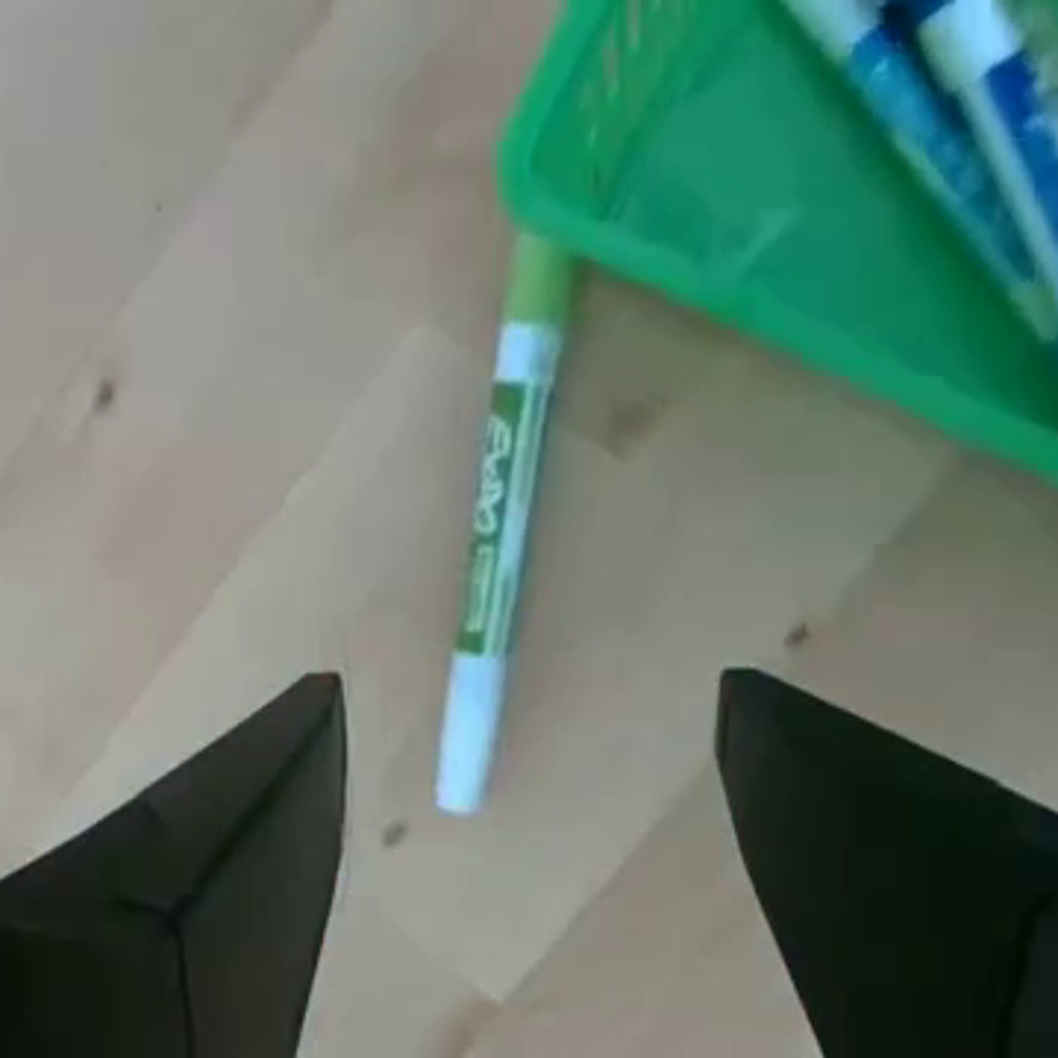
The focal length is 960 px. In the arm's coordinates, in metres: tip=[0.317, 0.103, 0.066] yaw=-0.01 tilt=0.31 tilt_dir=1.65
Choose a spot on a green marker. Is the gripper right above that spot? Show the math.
Green marker: at (468, 733)
Going straight down, the gripper lands at: (502, 631)
Error right in the image ≈ -0.007 m
Error up in the image ≈ -0.019 m
Image right, in the arm's axes = (cos(yaw), sin(yaw)) = (cos(-0.01), sin(-0.01)) = (1.000, -0.010)
Image up, in the arm's axes = (-sin(yaw), cos(yaw)) = (0.010, 1.000)
Move = error right · image right + error up · image up = -0.007 · (1.000, -0.010) + (-0.019) · (0.010, 1.000) = (-0.007, -0.019) m
Goal = tip + move = (0.317, 0.103) + (-0.007, -0.019) = (0.310, 0.084) m
Distance to move = √((-0.007)² + (-0.019)²) = 0.02025 m
Lined up (within 0.02 m)? 0.02025 ≥ 0.02, so no
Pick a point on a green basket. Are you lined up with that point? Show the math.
Green basket: at (697, 163)
Going straight down, the gripper lands at: (502, 631)
Error right in the image ≈ 0.034 m
Error up in the image ≈ 0.081 m
Image right, in the arm's axes = (cos(yaw), sin(yaw)) = (cos(-0.01), sin(-0.01)) = (1.000, -0.010)
Image up, in the arm's axes = (-sin(yaw), cos(yaw)) = (0.010, 1.000)
Move = error right · image right + error up · image up = 0.034 · (1.000, -0.010) + 0.081 · (0.010, 1.000) = (0.035, 0.081) m
Goal = tip + move = (0.317, 0.103) + (0.035, 0.081) = (0.352, 0.184) m
Distance to move = √(0.035² + 0.081²) = 0.088 m
Lined up (within 0.02 m)? 0.088 ≥ 0.02, so no
